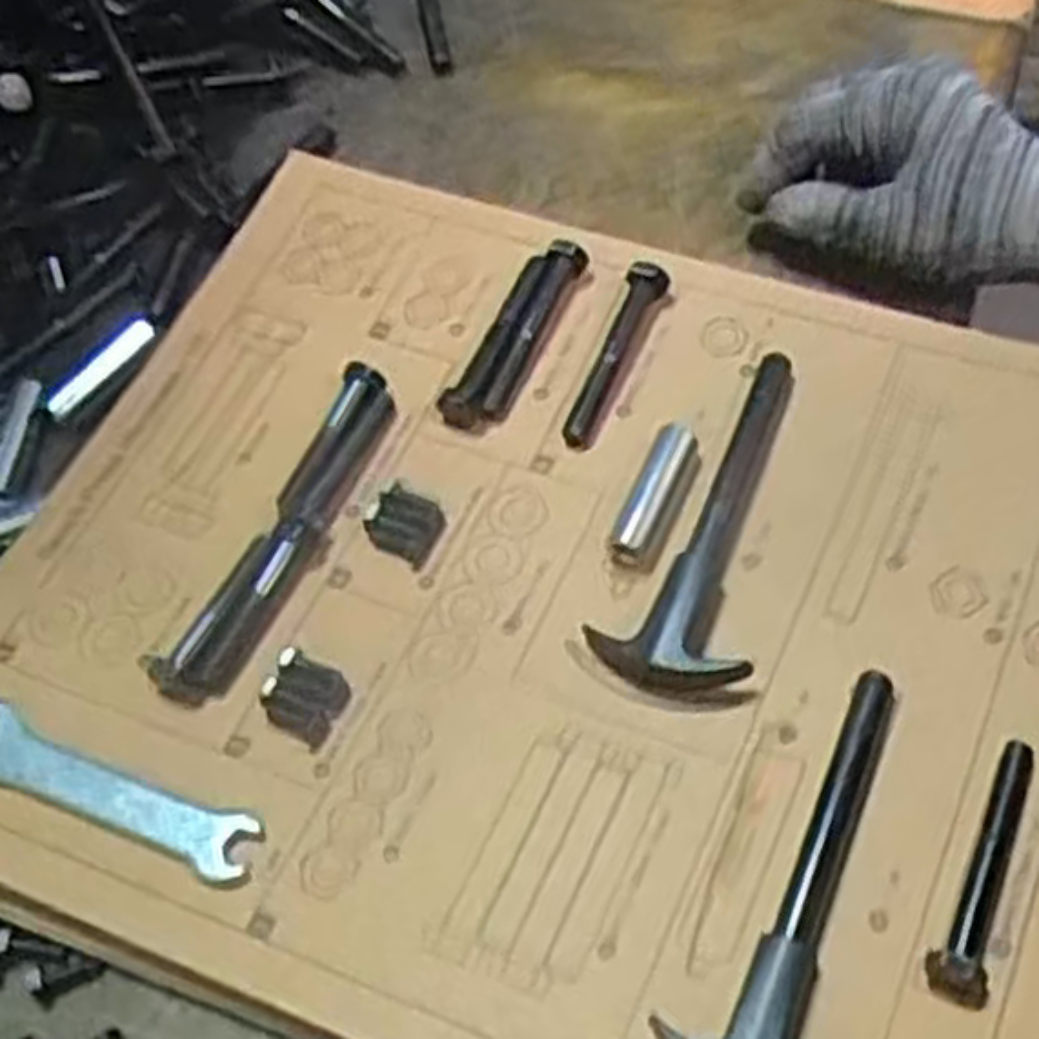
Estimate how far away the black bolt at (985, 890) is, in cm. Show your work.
Edge pixels: (1008, 741), (954, 1003)
Real size across the view ≈ 7.6 cm
Size in the image = √((1008 - 954)² + (1003 - 741)²) = 268 px
Focal length ≈ 1300 px
Distance from the camera = focal length × real size / size in the image = 1300 × 7.6 / 268 = 36.9 cm
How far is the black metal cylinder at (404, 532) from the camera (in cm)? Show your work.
Edge pixels: (369, 505), (438, 542)
Real size across the view ≈ 2.6 cm
Size in the image = √((438 - 369)² + (542 - 505)²) = 78 px
Distance from the camera = focal length × real size / size in the image = 1300 × 2.6 / 78 = 43.3 cm
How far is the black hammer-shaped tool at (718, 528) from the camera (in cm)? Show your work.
Edge pixels: (790, 361), (594, 656)
Real size across the view ≈ 11.9 cm
Size in the image = √((790 - 594)² + (656 - 361)²) = 354 px
Distance from the camera = focal length × real size / size in the image = 1300 × 11.9 / 354 = 43.7 cm
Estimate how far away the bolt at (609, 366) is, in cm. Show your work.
Edge pixels: (655, 263), (577, 450)
Real size across the view ≈ 7.3 cm
Size in the image = √((655 - 577)² + (450 - 263)²) = 203 px
Distance from the camera = focal length × real size / size in the image = 1300 × 7.3 / 203 = 46.7 cm
